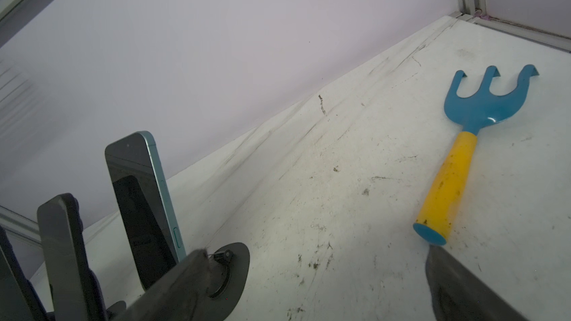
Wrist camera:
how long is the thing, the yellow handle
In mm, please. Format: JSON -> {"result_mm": 103}
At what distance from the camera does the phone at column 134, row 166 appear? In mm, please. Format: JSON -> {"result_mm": 211}
